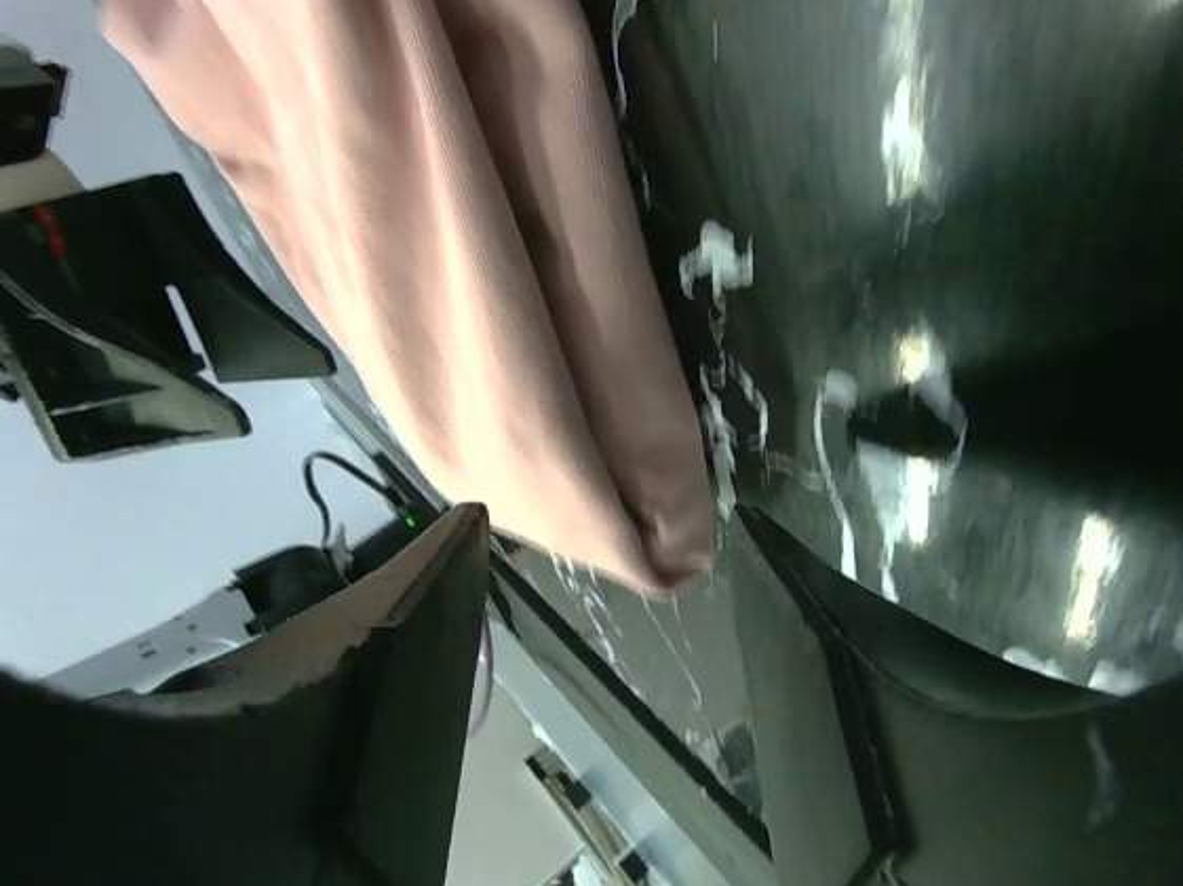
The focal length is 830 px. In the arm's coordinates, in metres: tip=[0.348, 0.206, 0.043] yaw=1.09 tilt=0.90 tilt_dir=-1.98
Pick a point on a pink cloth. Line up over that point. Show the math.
Pink cloth: pixel (376, 58)
Spot straight below the gripper: (745, 418)
Offset right in the image ≈ -0.060 m
Offset up in the image ≈ 0.061 m
Image right, in the arm's axes = (cos(yaw), sin(yaw)) = (cos(1.09), sin(1.09)) = (0.462, 0.887)
Image up, in the arm's axes = (-sin(yaw), cos(yaw)) = (-0.887, 0.462)
Move = offset right · image right + offset up · image up = -0.060 · (0.462, 0.887) + 0.061 · (-0.887, 0.462) = (-0.082, -0.025) m
Goal = tip + move = (0.348, 0.206) + (-0.082, -0.025) = (0.266, 0.181) m
Length of the move = √((-0.082)² + (-0.025)²) = 0.086 m
Lined up to begin with (within 0.02 m)? 0.086 ≥ 0.02, so no
